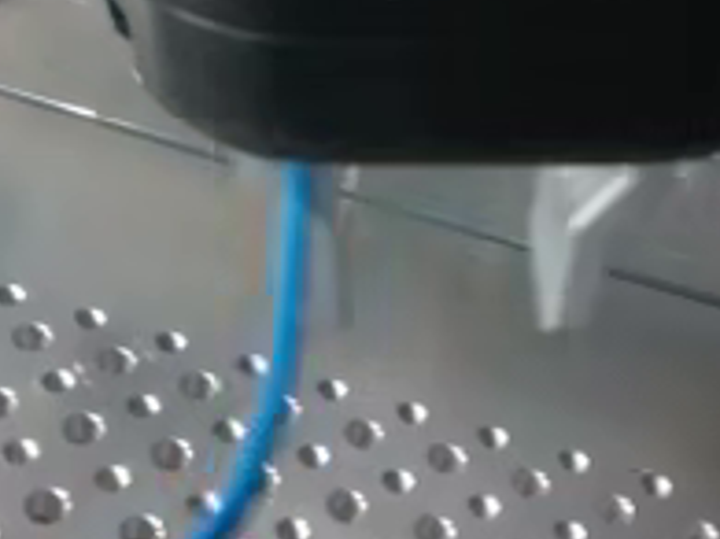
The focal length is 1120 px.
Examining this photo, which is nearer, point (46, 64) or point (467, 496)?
point (467, 496)

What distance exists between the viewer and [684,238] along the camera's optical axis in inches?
13.33

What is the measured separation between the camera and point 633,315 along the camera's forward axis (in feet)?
1.021

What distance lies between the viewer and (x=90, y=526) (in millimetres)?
233

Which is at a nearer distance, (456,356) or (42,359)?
(42,359)

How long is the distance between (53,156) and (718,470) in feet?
0.630

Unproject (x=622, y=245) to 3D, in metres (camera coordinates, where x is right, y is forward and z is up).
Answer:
(0.077, 0.331, 0.007)

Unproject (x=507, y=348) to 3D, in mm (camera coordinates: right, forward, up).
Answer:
(39, 293, -21)

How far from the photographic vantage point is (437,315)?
296 millimetres

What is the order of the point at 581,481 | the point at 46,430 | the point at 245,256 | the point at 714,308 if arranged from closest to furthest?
the point at 46,430
the point at 581,481
the point at 245,256
the point at 714,308

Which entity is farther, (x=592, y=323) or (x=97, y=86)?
(x=97, y=86)

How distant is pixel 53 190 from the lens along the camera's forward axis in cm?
29.8

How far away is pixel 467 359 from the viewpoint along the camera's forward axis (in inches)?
11.33

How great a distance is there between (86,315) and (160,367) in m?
0.024

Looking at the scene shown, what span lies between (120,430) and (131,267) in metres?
0.050

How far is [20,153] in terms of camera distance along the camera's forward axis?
305 mm

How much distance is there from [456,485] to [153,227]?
10.5 cm

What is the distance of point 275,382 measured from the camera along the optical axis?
0.886 ft

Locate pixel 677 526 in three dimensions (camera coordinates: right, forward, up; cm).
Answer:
(7.4, 26.4, -6.0)

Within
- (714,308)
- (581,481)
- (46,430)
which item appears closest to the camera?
(46,430)

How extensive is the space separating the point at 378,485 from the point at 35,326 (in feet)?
0.294

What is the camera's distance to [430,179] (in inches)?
13.15
